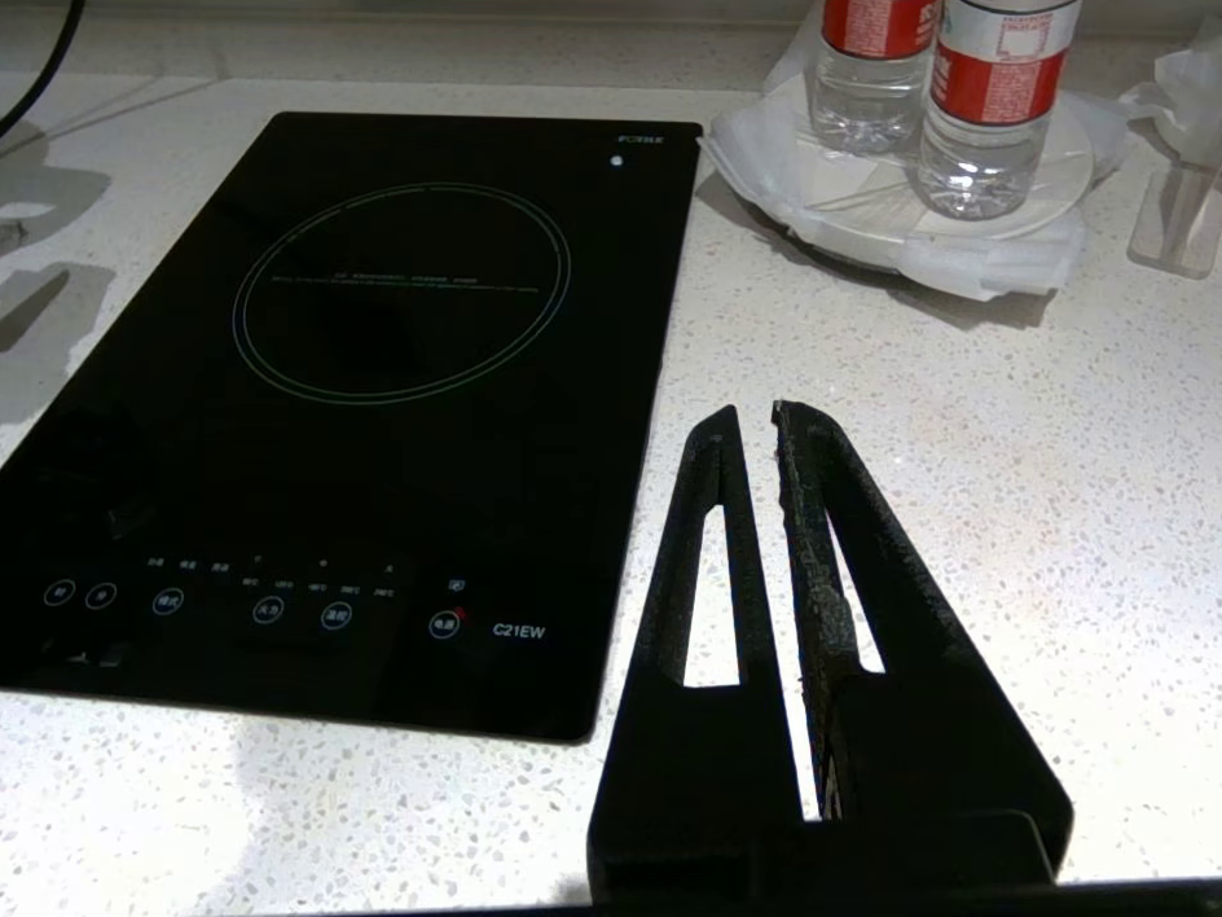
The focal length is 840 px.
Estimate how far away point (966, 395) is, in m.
0.406
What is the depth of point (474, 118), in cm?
56.5
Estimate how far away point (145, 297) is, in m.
0.462
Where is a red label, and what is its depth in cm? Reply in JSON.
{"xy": [992, 92], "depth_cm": 38.6}
